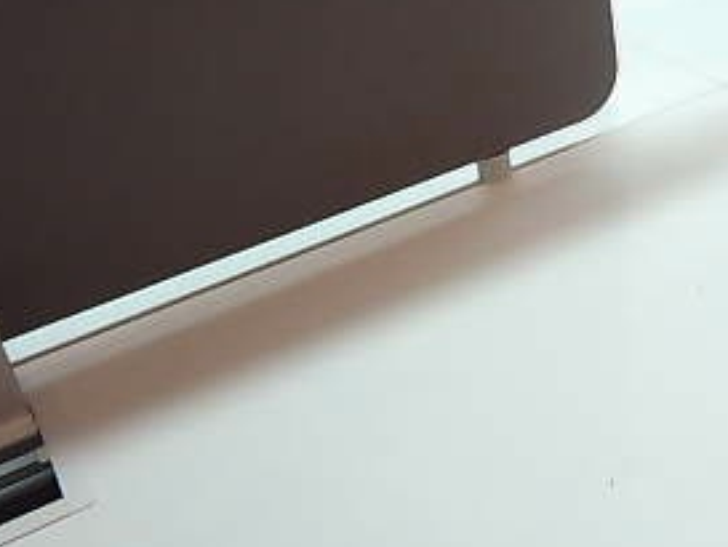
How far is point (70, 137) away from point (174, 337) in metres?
0.13

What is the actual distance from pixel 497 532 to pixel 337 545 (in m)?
0.07

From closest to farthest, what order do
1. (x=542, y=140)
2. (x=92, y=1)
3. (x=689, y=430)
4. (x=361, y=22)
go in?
(x=689, y=430) < (x=92, y=1) < (x=361, y=22) < (x=542, y=140)

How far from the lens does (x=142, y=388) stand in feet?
2.29

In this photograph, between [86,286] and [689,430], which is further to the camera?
[86,286]

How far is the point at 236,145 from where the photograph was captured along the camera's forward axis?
28.45 inches

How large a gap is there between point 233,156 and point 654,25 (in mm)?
452

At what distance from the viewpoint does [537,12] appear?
30.20 inches

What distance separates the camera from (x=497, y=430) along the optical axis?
59.5 centimetres

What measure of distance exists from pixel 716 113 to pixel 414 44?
0.24 metres

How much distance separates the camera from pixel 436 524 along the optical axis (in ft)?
1.80

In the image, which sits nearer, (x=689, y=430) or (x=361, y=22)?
(x=689, y=430)

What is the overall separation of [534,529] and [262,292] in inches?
11.08

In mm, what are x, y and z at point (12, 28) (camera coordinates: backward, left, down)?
(-645, 176, -125)

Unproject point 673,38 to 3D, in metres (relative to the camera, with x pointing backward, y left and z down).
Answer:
(-0.975, -0.255, -0.195)

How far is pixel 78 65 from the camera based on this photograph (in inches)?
26.22

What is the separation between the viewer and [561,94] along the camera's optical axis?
2.630 ft

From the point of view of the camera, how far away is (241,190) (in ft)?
2.42

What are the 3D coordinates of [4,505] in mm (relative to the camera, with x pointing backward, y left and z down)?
(-634, 170, 110)

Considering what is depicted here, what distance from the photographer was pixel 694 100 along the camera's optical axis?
2.838 feet

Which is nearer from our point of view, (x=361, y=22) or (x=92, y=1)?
(x=92, y=1)

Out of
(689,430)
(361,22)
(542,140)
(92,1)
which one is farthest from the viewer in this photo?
(542,140)

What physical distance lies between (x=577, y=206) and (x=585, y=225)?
2.6cm
